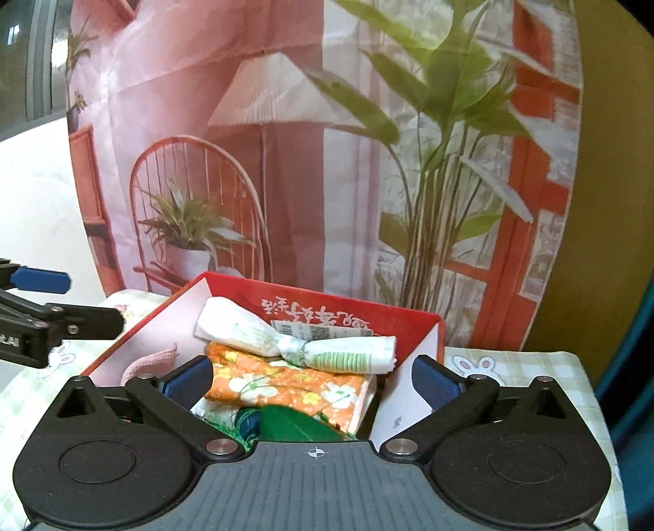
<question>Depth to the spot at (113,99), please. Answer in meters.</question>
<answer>0.577 m</answer>
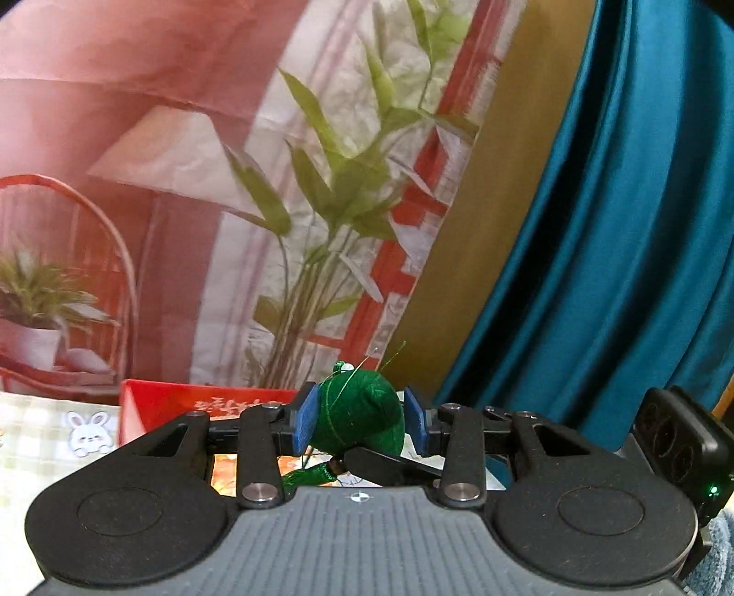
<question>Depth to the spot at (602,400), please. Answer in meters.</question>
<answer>0.525 m</answer>
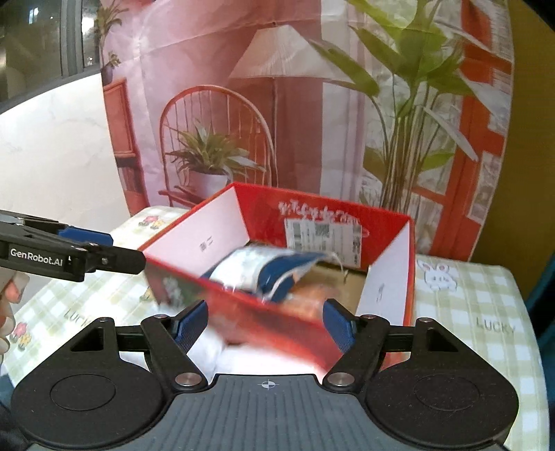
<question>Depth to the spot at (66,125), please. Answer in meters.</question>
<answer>0.858 m</answer>
